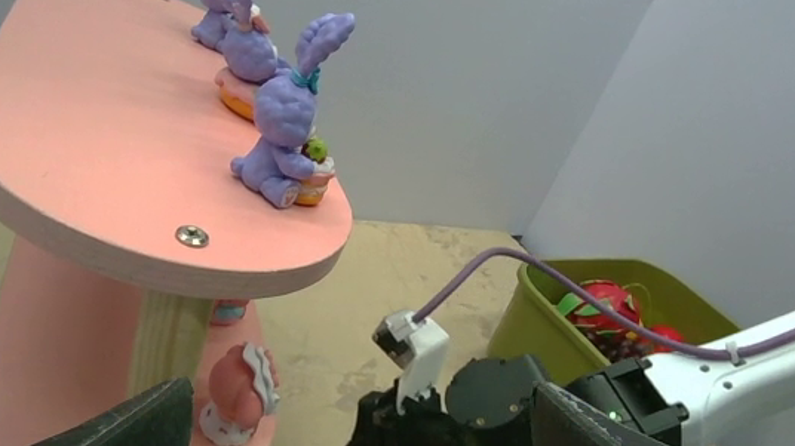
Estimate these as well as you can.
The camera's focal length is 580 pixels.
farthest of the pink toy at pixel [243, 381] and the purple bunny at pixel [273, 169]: The pink toy
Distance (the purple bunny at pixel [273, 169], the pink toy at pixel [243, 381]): 13.0 centimeters
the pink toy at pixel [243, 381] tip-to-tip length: 6.5 centimeters
